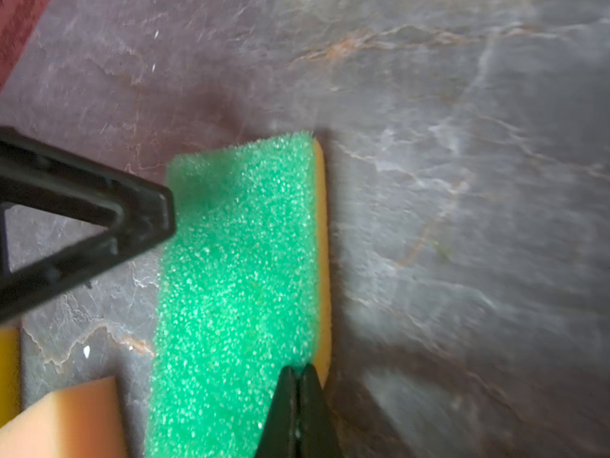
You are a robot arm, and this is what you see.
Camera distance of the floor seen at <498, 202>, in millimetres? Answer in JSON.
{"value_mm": 98}
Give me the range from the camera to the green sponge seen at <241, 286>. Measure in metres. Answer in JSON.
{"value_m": 0.106}
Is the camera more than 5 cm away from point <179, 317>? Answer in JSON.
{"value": true}
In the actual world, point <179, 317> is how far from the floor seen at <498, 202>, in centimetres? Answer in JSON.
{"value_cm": 12.7}
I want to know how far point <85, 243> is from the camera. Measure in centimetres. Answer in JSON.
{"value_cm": 6.7}
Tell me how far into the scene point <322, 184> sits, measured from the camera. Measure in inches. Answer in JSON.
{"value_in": 4.5}
